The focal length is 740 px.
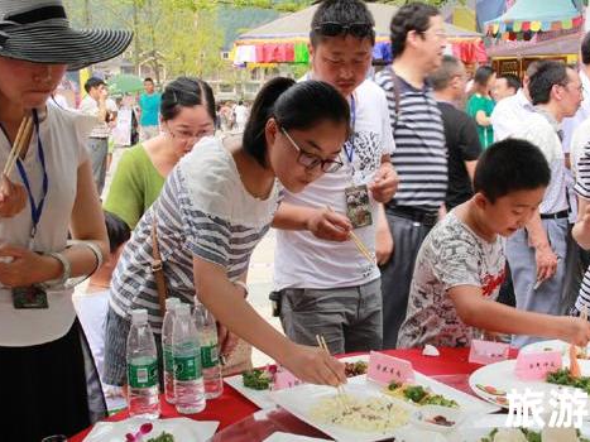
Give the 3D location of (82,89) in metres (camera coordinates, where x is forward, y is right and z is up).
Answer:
(10.48, -3.01, 1.87)

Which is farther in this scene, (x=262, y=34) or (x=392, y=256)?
(x=262, y=34)

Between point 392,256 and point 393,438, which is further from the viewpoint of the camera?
point 392,256

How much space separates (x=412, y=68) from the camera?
278cm

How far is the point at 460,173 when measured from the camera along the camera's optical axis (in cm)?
320

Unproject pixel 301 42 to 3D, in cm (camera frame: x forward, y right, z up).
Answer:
(750, 6, 182)

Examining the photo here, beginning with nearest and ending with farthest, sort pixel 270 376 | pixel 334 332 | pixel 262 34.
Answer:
pixel 270 376 → pixel 334 332 → pixel 262 34

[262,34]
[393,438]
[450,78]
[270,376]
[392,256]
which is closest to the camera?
[393,438]

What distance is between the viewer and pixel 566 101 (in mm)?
3560

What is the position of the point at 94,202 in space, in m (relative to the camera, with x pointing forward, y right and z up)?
(1.71, -0.46, 0.04)

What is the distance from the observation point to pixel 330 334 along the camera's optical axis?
2100 millimetres

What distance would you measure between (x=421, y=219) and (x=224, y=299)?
1.40 metres

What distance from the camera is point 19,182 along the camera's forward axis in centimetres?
150

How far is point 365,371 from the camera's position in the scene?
164 cm

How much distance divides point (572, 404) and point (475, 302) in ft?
1.35

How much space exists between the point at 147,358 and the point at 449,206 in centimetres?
208

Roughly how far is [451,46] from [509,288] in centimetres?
471

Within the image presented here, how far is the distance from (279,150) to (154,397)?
0.54 m

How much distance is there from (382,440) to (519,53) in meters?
9.83

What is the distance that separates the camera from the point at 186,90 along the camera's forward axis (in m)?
2.48

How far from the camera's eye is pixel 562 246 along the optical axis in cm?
338

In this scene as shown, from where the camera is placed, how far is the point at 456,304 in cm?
179
